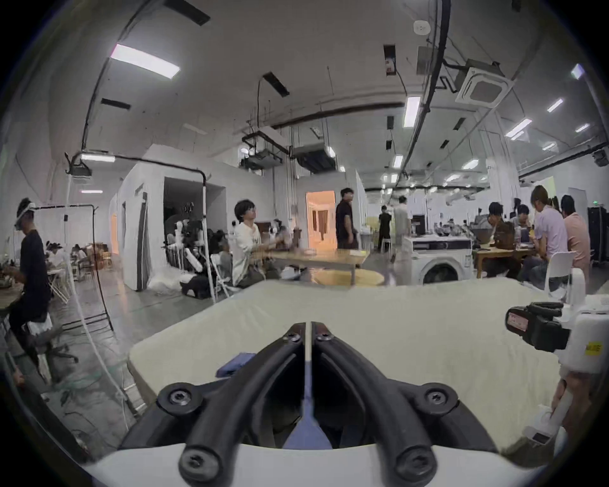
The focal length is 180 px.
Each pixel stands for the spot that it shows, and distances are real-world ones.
### Tell me how far it is between the spot at pixel (396, 127) and the spot at pixel (319, 127). Answer in a sentence.
The distance from the spot at pixel (396, 127) to the spot at pixel (319, 127) is 323 cm.

### Tell me how far it is between the spot at pixel (212, 188) and the spot at pixel (236, 181). Answer in a sentence.
The distance from the spot at pixel (212, 188) to the spot at pixel (236, 181) is 81 cm.

### Tell me how far it is between the spot at pixel (220, 230) and the spot at pixel (442, 269). Answer in a sentence.
The distance from the spot at pixel (220, 230) to the spot at pixel (442, 269) is 480 cm.

### What distance separates the spot at pixel (396, 127) from the camera? Answer in a sentence.
The z-distance from the camera to the spot at pixel (396, 127) is 584 cm.

### camera to the spot at pixel (236, 181) distance pls
Answer in a sentence.
Seen from the camera, the spot at pixel (236, 181) lies at a depth of 501 cm.

### How far into the scene is the spot at pixel (347, 151), counting from the camera? Answer in a sentence.
Looking through the camera, the spot at pixel (347, 151) is about 785 cm away.

### How far does the camera sit from the spot at pixel (212, 188)? Answer in a sentence.
The z-distance from the camera to the spot at pixel (212, 188) is 452 cm.

### How much farther from the viewer is the spot at pixel (319, 127) than the spot at pixel (220, 230)? Answer in a sentence.
Relative to the camera, the spot at pixel (319, 127) is deeper than the spot at pixel (220, 230) by 165 cm.

